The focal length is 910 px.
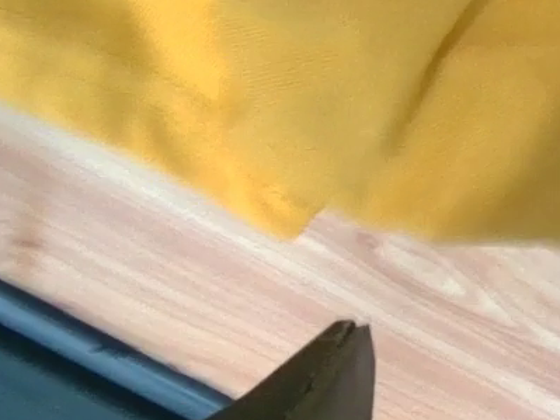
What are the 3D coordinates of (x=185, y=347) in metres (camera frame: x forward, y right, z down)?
(0.287, -0.027, 0.042)

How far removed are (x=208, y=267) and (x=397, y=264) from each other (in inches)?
2.30

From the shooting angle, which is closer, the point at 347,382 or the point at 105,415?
the point at 347,382

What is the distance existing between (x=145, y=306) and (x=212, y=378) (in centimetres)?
3.0

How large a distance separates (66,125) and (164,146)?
32 mm

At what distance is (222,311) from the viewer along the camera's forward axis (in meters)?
0.272

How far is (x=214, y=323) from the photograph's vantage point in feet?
0.908

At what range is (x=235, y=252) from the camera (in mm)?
259

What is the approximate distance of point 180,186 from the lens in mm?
257

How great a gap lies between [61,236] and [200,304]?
4.6 cm

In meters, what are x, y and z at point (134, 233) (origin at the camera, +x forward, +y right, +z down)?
(0.273, -0.039, 0.007)

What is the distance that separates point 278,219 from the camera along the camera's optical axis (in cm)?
24.4

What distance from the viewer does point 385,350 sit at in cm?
25.2

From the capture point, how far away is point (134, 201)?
0.874ft

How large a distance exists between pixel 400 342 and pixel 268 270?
4.1cm

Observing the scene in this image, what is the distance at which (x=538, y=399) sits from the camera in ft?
0.774

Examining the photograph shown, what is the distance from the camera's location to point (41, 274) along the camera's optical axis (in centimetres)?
30.0

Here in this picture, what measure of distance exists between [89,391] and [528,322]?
155mm

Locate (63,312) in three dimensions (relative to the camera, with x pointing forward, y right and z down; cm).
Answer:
(30.3, -6.5, 3.2)
